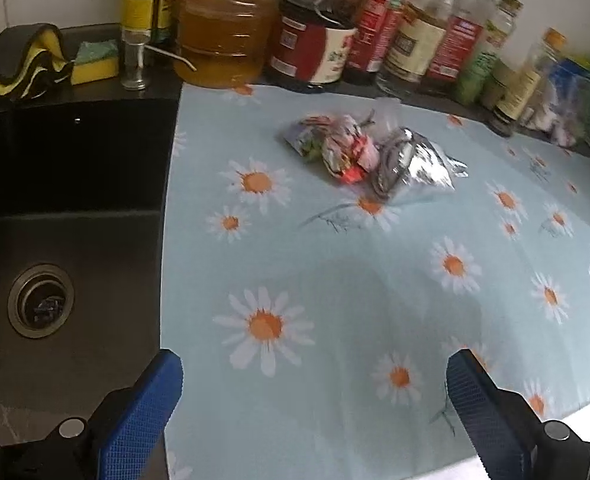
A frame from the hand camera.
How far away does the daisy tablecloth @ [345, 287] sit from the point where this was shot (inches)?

11.0 inches

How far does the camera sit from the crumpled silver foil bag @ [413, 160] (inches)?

12.3 inches

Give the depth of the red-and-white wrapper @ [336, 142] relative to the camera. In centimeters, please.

31.9 centimeters

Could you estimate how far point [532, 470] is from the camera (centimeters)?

5.5 centimeters

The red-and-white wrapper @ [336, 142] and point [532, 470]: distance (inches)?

11.7 inches

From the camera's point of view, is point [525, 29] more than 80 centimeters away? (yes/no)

No

